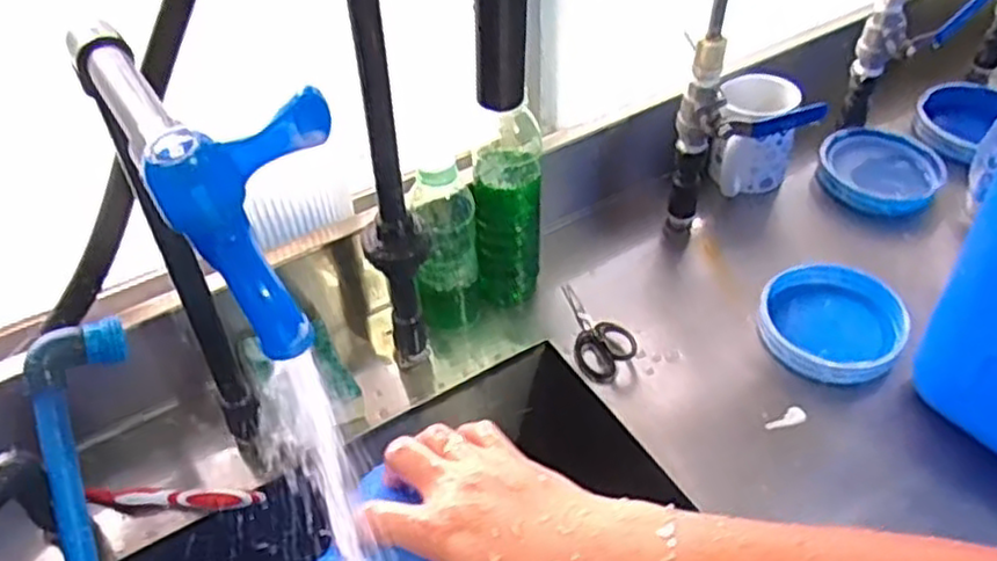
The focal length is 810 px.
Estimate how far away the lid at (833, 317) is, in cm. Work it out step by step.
Opposite edges: (757, 324), (910, 324)
Actual span ≈ 13.5 cm
Span in the image = 910 - 757 = 153 px
Distance from the camera = focal length * actual span / span in the image = 810 * 13.5 / 153 = 71.5 cm
